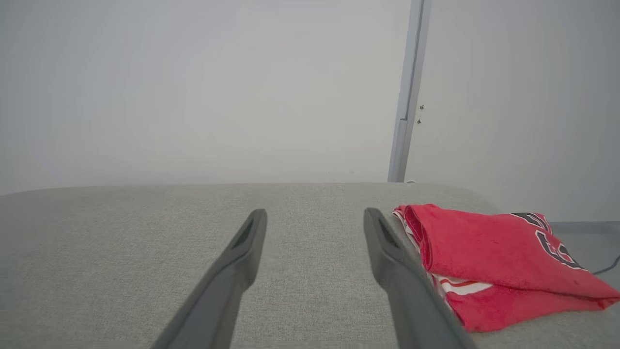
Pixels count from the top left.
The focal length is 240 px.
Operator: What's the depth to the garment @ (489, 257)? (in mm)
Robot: Somewhere near 248mm.
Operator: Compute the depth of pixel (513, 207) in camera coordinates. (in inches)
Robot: Somewhere near 30.2in.
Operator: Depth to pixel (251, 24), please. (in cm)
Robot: 53.0cm or so.
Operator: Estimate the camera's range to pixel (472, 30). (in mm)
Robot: Maybe 564mm.
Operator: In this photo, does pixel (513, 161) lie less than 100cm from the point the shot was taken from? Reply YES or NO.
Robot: YES
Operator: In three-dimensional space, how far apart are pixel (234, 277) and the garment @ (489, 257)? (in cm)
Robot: Approximately 28.1cm.
